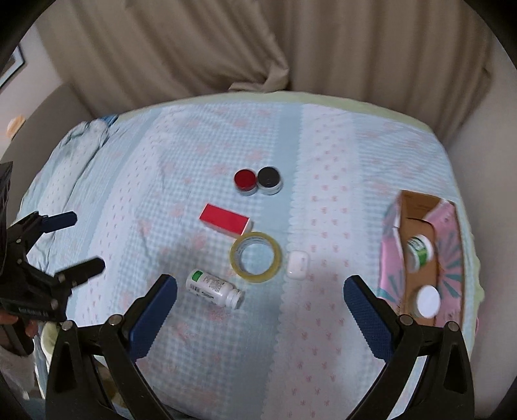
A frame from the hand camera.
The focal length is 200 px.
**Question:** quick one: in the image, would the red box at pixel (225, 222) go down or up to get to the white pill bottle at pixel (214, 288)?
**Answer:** down

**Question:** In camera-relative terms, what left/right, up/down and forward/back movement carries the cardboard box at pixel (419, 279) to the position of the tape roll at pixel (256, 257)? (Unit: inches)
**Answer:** 14.3 inches to the left; 2.2 inches up; 3.4 inches forward

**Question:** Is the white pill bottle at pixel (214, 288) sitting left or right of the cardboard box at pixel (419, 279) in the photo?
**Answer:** left

